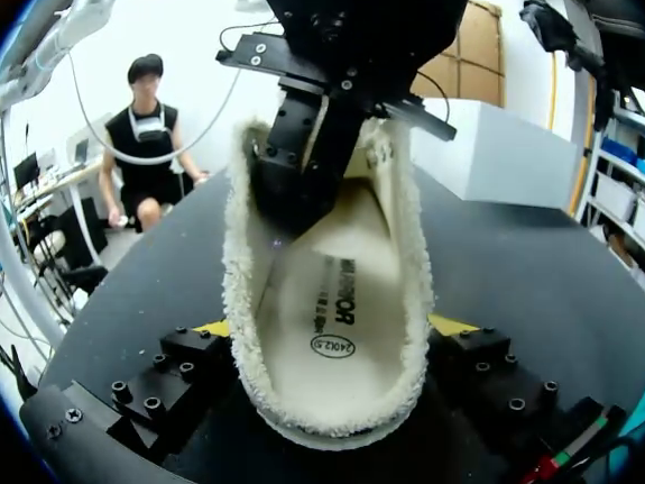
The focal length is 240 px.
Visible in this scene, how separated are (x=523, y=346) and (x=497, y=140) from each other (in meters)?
0.275

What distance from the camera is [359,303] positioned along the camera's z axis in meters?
0.109

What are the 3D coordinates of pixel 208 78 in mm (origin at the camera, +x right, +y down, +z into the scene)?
(-782, -1070, 1168)

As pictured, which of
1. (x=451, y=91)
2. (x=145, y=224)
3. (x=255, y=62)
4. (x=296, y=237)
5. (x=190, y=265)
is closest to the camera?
(x=255, y=62)

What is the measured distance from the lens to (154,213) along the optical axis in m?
0.902

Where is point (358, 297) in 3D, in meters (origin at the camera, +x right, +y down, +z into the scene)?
(0.017, 0.027, 0.113)

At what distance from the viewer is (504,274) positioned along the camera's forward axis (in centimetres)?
15.5

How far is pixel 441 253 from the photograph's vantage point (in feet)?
0.606

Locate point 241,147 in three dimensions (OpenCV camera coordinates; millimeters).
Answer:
(-41, -46, 107)

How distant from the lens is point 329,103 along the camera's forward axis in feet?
0.326

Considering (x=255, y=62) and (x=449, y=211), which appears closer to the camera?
(x=255, y=62)

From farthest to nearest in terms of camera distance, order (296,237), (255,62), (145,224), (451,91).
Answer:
(451,91) > (145,224) > (296,237) > (255,62)

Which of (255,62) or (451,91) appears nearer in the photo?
(255,62)

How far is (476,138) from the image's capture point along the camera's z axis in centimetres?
24.1

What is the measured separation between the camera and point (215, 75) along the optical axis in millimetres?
1166

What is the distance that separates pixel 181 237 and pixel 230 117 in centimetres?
148.0

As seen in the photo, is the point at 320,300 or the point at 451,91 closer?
the point at 320,300

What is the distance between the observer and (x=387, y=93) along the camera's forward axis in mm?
94

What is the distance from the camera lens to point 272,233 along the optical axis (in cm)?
13.0

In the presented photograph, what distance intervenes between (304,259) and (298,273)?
1.1 cm

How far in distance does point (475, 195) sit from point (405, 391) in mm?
317

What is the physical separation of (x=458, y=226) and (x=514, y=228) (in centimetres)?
9.1

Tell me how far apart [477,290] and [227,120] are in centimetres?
165.6
